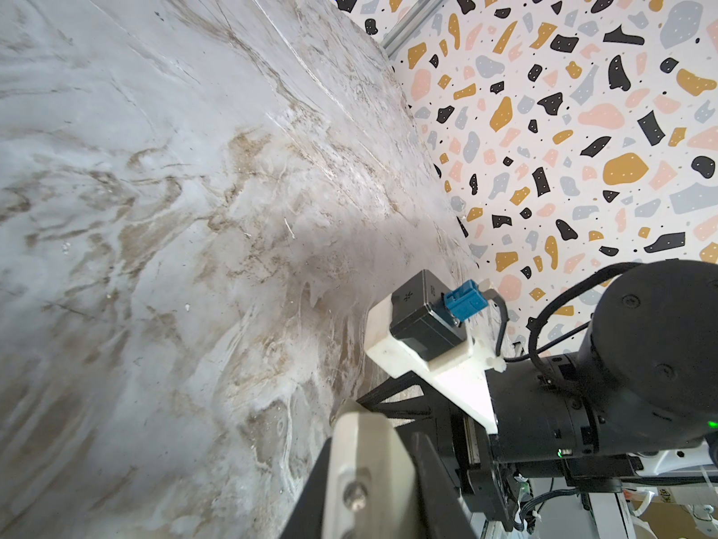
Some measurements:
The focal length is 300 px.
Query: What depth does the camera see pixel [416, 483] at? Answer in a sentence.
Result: Relative to the camera, pixel [416, 483] sits at a depth of 0.068 m.
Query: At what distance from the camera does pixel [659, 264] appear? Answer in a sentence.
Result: The z-distance from the camera to pixel [659, 264] is 0.122 m.
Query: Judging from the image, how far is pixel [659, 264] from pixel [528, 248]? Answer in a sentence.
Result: Between pixel [659, 264] and pixel [528, 248], the distance is 0.591 m.
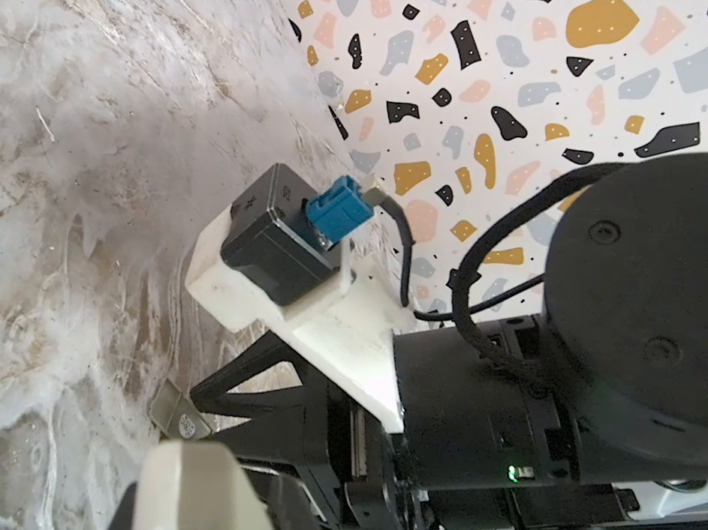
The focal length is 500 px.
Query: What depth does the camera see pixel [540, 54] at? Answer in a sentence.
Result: Relative to the camera, pixel [540, 54] sits at a depth of 0.688 m.
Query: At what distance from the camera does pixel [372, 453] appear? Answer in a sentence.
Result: The z-distance from the camera to pixel [372, 453] is 0.191 m.
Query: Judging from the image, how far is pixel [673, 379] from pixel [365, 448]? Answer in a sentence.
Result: Between pixel [673, 379] and pixel [365, 448], the distance is 0.094 m.
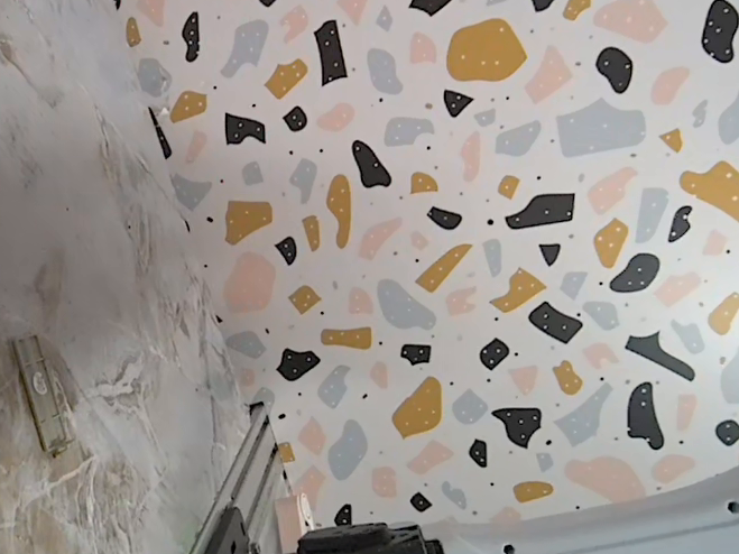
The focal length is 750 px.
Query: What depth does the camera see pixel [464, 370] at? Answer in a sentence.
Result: Relative to the camera, pixel [464, 370] sits at a depth of 0.813 m.
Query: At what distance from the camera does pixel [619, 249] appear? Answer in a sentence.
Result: The z-distance from the camera to pixel [619, 249] is 0.804 m.
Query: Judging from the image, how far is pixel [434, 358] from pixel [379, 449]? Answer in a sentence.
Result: Between pixel [434, 358] and pixel [379, 449], the distance is 0.105 m.
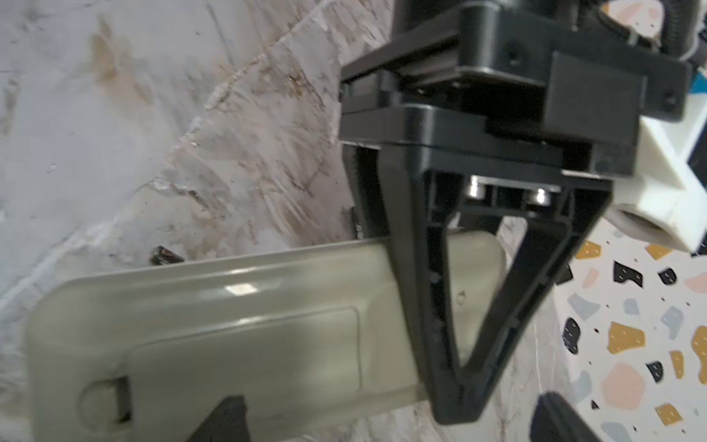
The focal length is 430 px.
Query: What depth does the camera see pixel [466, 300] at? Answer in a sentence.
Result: Relative to the camera, pixel [466, 300] sits at a depth of 0.132 m.
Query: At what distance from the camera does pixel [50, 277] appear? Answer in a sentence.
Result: The z-distance from the camera to pixel [50, 277] is 0.242 m.
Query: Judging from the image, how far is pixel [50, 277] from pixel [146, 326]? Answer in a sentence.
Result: Between pixel [50, 277] and pixel [146, 326], the distance is 0.169 m.
